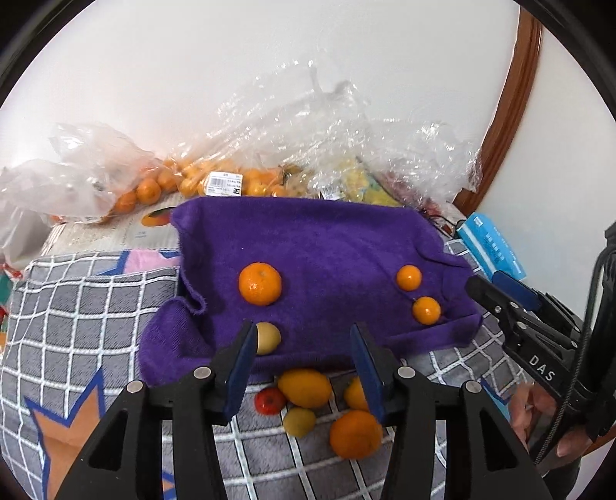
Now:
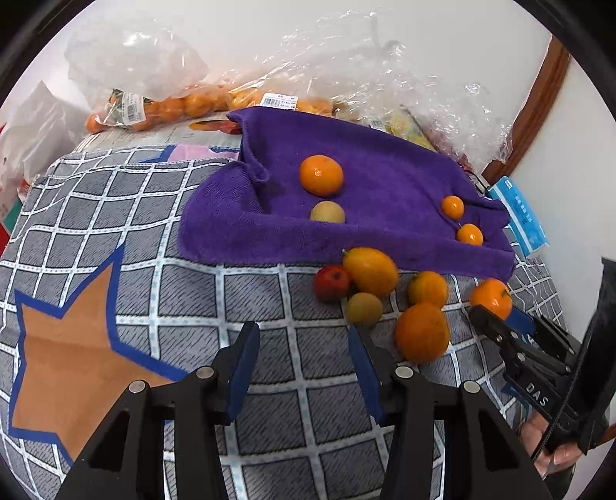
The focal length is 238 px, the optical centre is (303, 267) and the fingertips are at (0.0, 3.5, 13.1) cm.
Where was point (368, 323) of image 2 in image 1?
[302, 433]
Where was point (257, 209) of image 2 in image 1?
[198, 344]
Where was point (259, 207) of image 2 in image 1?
[200, 341]
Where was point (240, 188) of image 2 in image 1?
[180, 328]
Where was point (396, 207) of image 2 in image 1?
[343, 299]
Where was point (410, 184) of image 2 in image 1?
[364, 259]
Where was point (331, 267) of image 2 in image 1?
[266, 390]
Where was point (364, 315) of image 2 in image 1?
[297, 428]
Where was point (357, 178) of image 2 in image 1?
[301, 272]
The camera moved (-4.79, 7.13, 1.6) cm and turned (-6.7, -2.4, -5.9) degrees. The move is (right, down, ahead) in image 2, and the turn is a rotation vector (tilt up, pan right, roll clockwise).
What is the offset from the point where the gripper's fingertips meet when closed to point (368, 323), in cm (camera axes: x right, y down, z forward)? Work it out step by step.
Match in image 1: (302, 433)
Lens distortion: too large to triangulate
Depth by eye ≈ 14.5 cm
Right of the camera ≈ 4.2 cm
Down from the camera ≈ 3.6 cm
Offset = (right, down, depth) - fingertips = (4.2, 3.6, 14.5) - (0.0, 3.5, 13.1) = (4.2, 0.1, 1.4) cm
Between the fingers? maybe
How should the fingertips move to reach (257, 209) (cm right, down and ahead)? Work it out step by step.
Match in image 1: (198, 344)
Lens distortion: too large to triangulate
Depth by eye ≈ 15.8 cm
Right of the camera ≈ -3.2 cm
Down from the camera ≈ -4.0 cm
Offset = (right, down, depth) - fingertips = (-3.2, -4.0, 15.8) - (0.0, 3.5, 13.1) = (-3.2, -7.5, 2.7) cm
Between the fingers? no
